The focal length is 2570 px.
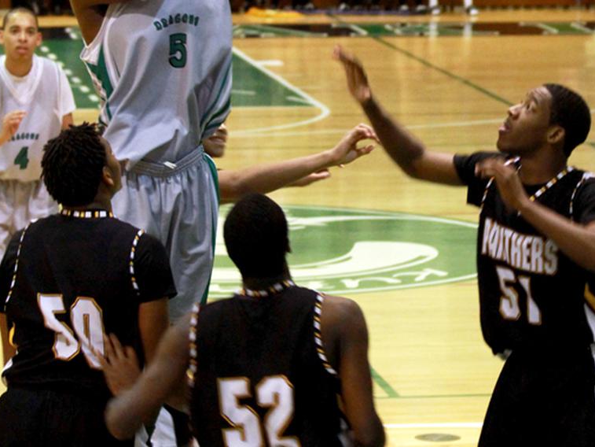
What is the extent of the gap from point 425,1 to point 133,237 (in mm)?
38903

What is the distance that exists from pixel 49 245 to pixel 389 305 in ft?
25.5

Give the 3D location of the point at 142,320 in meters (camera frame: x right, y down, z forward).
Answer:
(-0.42, 0.26, 6.98)

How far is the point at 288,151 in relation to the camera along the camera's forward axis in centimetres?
2267

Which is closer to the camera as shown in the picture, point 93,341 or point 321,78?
point 93,341

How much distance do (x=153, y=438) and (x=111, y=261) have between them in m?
1.77

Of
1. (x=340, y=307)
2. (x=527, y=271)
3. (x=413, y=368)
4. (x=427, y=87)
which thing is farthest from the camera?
(x=427, y=87)

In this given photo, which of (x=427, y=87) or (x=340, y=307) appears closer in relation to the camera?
(x=340, y=307)

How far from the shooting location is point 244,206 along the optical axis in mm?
6351

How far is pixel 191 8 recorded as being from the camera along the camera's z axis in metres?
8.10

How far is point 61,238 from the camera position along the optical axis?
7.01m

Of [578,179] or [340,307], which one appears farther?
[578,179]

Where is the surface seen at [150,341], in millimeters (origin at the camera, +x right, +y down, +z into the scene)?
(-398, 321, 6966)

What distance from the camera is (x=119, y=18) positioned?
26.1ft

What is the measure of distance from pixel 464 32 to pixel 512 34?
77 centimetres

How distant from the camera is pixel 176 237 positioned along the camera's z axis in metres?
8.35

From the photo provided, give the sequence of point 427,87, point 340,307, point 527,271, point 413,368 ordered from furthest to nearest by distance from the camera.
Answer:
point 427,87 → point 413,368 → point 527,271 → point 340,307

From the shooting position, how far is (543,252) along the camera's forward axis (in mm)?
7801

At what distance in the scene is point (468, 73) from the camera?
31.7 meters

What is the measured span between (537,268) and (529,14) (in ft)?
125

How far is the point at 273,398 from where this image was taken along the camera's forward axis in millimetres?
6210

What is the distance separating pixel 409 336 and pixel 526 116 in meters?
5.62

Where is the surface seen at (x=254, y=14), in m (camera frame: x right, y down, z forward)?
(-0.74, -3.56, 43.85)
